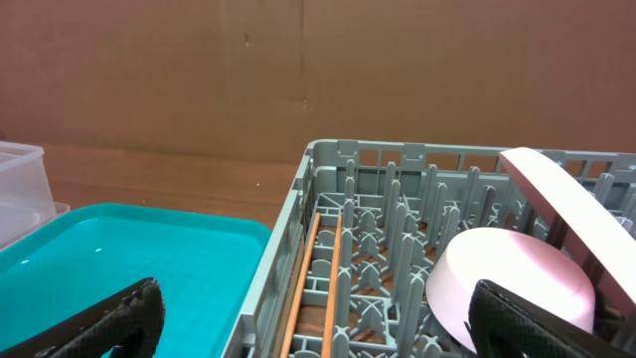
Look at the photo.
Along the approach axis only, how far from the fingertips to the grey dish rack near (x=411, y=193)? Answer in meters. 0.361m
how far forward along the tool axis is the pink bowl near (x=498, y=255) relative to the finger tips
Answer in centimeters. 13.3cm
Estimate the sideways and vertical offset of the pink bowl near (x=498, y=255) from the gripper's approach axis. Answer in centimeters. right by 14.3cm / down by 8.8cm
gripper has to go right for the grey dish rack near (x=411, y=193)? yep
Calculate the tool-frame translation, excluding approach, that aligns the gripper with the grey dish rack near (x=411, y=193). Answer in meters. right by 0.143m / down by 0.151m
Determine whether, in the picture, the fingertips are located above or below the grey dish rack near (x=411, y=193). below
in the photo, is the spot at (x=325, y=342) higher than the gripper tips nope
